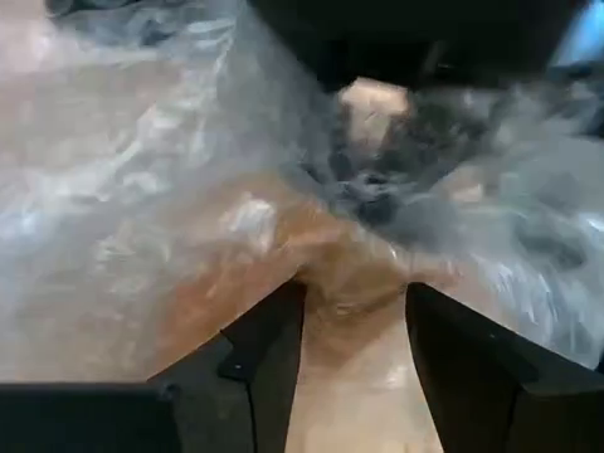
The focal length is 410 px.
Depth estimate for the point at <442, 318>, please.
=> 8.2cm
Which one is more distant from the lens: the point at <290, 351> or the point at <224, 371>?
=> the point at <290, 351>
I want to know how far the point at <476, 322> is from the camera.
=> 7.8cm
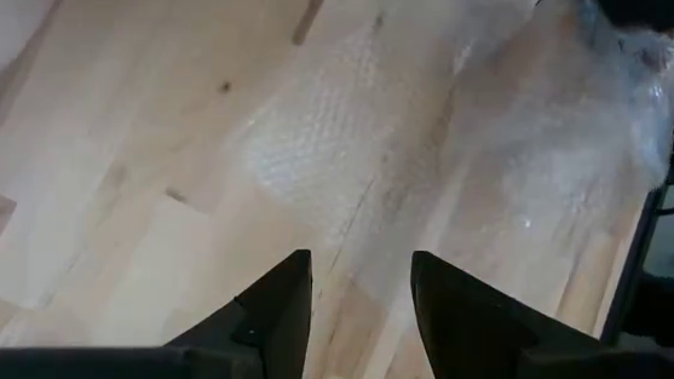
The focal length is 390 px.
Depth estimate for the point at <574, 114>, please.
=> 38.1cm
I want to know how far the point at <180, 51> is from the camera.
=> 30.8cm
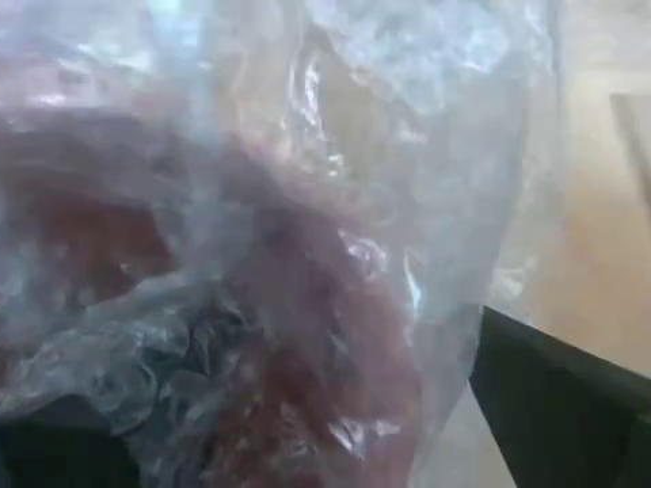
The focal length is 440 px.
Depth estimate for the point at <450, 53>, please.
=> 20.8cm
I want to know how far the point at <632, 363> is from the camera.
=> 19.1cm
